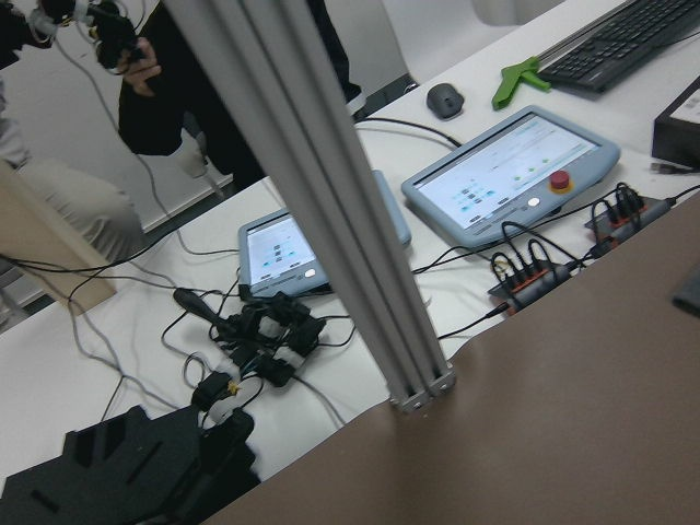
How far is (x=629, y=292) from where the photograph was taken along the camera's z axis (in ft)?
1.73

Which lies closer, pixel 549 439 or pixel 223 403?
pixel 549 439

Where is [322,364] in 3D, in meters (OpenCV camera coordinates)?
(-0.041, 0.142, 0.730)

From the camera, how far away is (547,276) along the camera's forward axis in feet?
2.05

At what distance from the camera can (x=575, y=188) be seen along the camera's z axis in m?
0.74

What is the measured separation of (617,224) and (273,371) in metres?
0.50

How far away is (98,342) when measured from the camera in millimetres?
926

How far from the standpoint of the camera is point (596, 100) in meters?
0.92

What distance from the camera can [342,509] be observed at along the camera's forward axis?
0.48m

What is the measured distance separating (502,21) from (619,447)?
5.545ft

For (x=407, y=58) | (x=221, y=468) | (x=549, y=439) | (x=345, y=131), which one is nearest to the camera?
(x=345, y=131)

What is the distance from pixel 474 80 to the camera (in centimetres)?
109.3

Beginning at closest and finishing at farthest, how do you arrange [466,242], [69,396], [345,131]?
[345,131] < [466,242] < [69,396]

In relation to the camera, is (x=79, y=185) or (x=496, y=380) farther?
(x=79, y=185)

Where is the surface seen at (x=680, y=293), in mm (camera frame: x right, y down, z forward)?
(323, 28, 496)

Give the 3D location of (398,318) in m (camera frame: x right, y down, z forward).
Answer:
(0.041, 0.045, 0.431)

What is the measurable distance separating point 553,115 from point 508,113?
0.390 ft

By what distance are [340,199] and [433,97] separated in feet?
2.56

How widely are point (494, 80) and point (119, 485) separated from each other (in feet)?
3.21

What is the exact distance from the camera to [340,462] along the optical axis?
507mm

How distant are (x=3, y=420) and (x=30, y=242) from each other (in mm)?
311

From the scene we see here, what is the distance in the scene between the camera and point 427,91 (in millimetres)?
1129

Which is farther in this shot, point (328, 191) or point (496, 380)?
point (496, 380)
